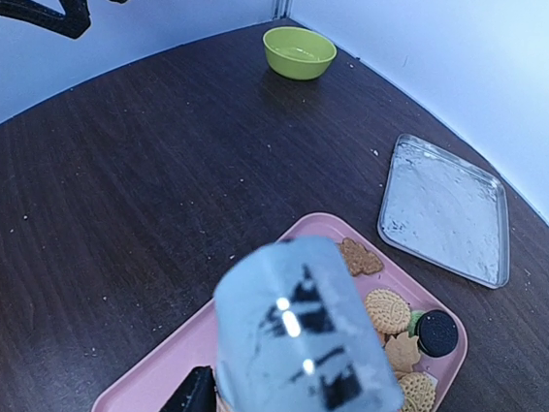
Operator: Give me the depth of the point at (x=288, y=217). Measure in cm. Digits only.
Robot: 34.1
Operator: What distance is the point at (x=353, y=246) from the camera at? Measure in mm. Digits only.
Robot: 317
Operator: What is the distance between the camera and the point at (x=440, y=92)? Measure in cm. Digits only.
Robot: 49.5
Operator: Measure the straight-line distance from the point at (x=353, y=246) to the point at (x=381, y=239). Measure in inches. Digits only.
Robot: 1.8
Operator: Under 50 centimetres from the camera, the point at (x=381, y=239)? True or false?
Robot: true
